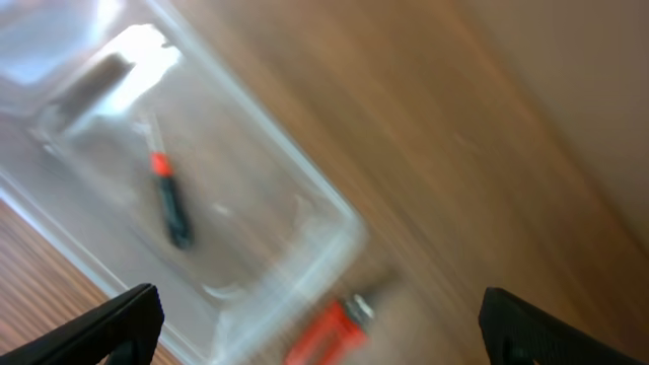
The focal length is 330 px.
Prompt: How far back from the lens is the spot at pixel <375, 21>, in metres?
Response: 0.389

Prompt: Which lies at the greater depth: the spot at pixel <229, 312> or the spot at pixel <548, 287>?
Response: spot at pixel <548, 287>

Prompt: What depth would a depth sensor at the camera report for the spot at pixel <482, 348>, in metres?
Response: 0.418

Prompt: Give the depth of the spot at pixel <345, 266> relative to the camera. [metres]
Response: 0.385

